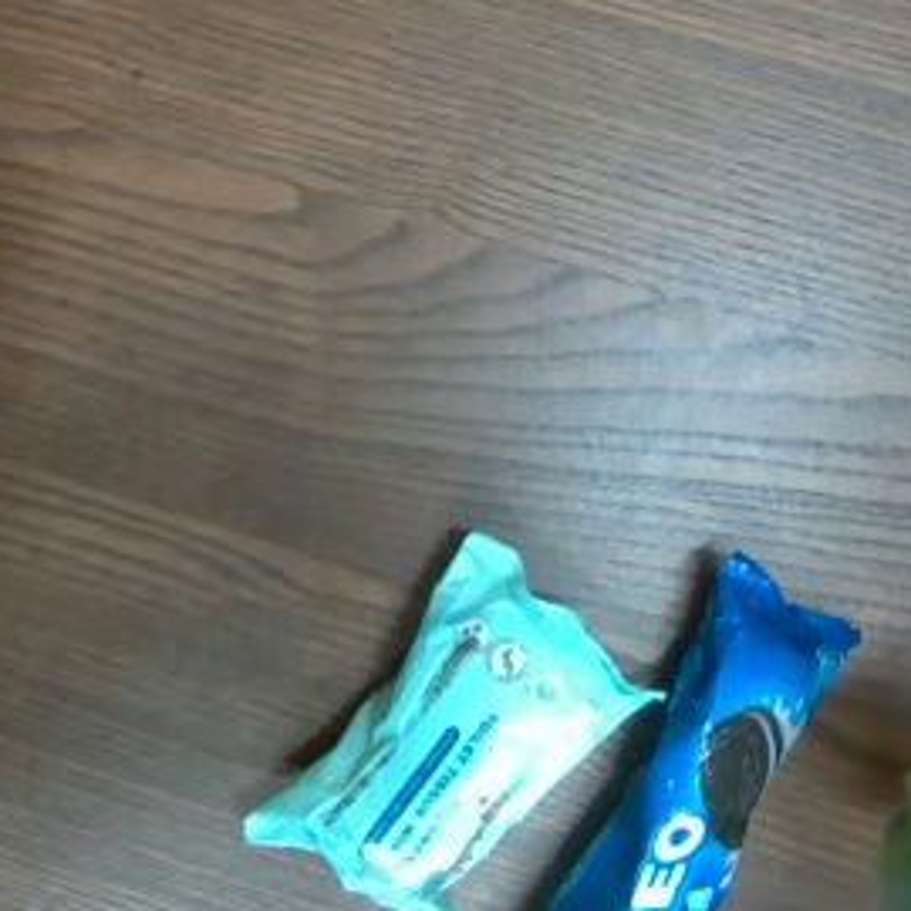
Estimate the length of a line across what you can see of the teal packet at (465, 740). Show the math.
Physical span ≈ 11.6 cm
Edge pixels: (350, 889), (568, 610)
Apparent span = √((568 − 350)² + (889 − 610)²) = 354 px
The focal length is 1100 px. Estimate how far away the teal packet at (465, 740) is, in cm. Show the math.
Depth = focal length × physical span ÷ apparent span = 1100 × 11.6 ÷ 354 = 36.0 cm
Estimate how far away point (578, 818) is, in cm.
39.1
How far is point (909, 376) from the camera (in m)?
0.384
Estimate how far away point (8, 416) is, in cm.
39.6
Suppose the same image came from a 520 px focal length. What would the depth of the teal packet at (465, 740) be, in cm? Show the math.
Depth = focal length × physical span ÷ apparent span = 520 × 11.6 ÷ 354 = 17.0 cm
